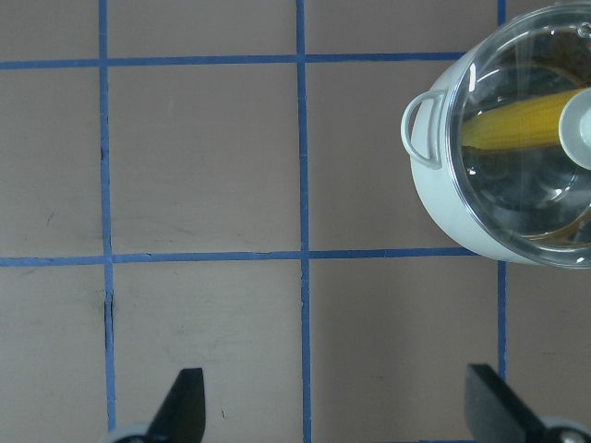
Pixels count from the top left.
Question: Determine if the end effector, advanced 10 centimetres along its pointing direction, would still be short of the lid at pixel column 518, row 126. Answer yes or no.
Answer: Yes.

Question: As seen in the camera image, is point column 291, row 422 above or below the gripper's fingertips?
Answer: Below.

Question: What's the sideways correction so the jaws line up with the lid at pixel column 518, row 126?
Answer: 0.210 metres right.

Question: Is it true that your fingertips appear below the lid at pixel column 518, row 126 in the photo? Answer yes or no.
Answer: Yes.

